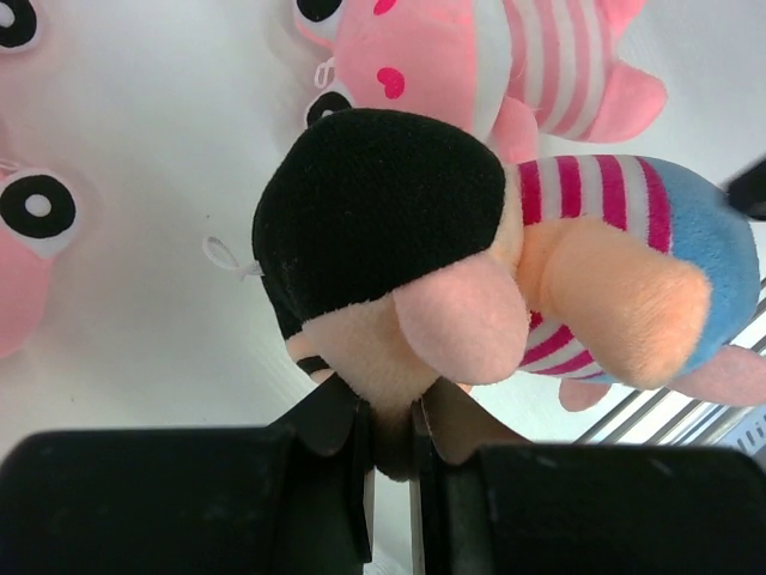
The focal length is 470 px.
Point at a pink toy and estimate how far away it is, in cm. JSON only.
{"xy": [504, 71], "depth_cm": 24.3}
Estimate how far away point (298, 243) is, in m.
0.10
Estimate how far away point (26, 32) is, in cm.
22.9
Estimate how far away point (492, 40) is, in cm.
23.1
